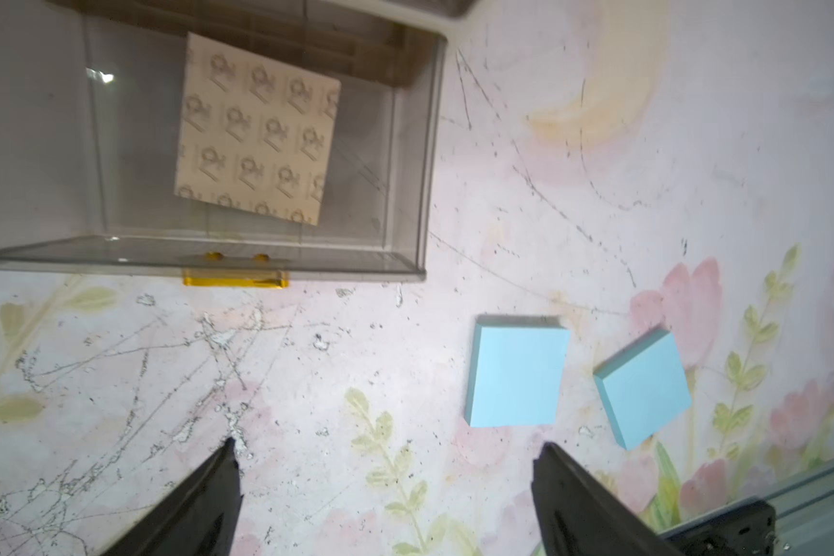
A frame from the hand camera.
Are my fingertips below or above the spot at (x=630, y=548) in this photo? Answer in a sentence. In the photo, the fingertips are above the spot at (x=630, y=548).
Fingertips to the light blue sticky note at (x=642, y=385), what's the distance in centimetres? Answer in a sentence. The gap between the jaw tips and the light blue sticky note at (x=642, y=385) is about 29.5 cm.
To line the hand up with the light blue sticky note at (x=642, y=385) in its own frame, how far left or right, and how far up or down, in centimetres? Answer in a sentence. The in-plane displacement from the gripper axis to the light blue sticky note at (x=642, y=385) amounts to 22.4 cm right and 11.8 cm down.
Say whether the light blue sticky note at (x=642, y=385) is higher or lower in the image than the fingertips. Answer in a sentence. In the image, the light blue sticky note at (x=642, y=385) appears higher than the fingertips.
